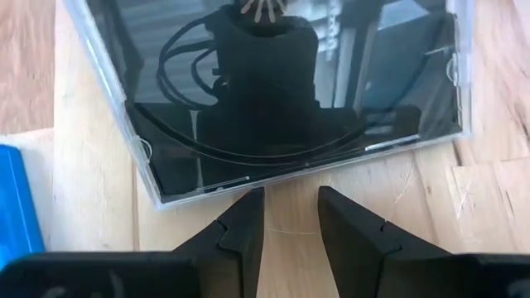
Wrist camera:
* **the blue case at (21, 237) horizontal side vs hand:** Left
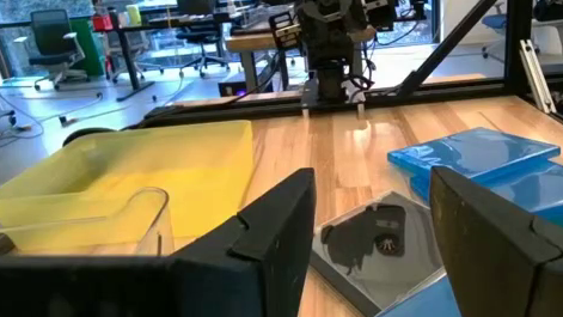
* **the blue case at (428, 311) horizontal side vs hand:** Right
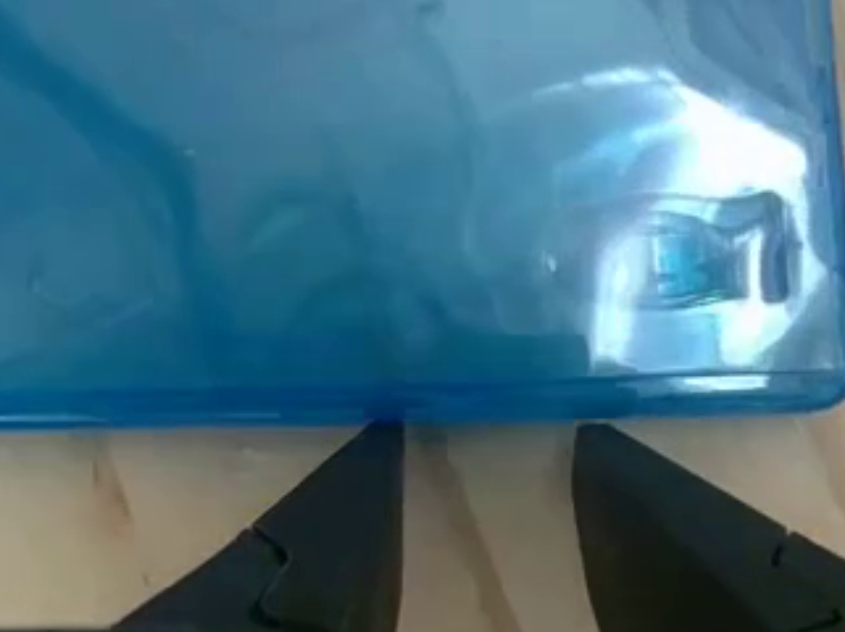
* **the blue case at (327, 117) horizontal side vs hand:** Left
